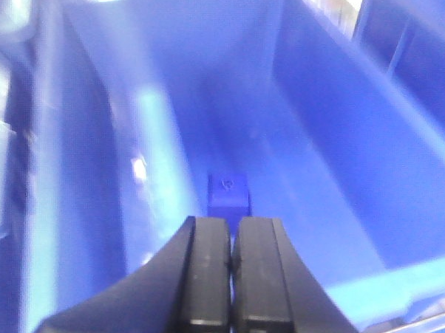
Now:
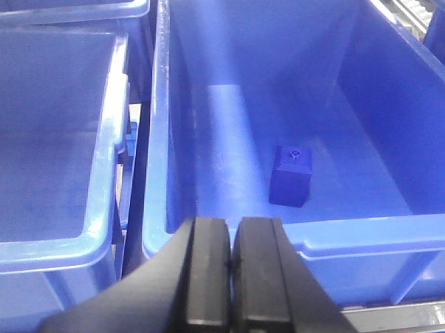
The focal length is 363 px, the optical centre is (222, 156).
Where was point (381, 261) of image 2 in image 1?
hidden
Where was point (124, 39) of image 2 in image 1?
[0, 65]
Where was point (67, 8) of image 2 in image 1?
out of view
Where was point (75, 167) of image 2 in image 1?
out of view
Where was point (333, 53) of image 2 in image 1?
[262, 47]
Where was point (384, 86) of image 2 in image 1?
[319, 86]
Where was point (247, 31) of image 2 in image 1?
[162, 32]
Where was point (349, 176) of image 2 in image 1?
[292, 191]
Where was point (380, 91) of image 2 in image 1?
[315, 91]
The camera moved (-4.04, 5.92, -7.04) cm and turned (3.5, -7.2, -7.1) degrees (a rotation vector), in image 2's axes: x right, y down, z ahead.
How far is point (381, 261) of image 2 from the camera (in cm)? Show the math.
Match in image 1: hidden, so can't triangulate
Estimated depth: about 30.7 cm
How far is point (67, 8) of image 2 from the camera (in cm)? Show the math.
Match in image 1: out of view, so can't triangulate
Estimated depth: about 49.1 cm
